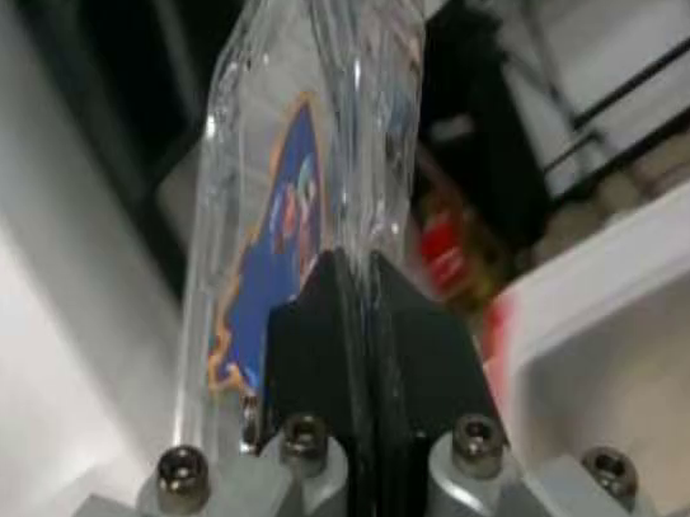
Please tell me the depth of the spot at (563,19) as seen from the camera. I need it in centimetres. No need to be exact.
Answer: Estimated at 244 centimetres.
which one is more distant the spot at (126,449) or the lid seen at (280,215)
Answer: The spot at (126,449) is further.
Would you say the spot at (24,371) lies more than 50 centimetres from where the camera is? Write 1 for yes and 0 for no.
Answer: 1
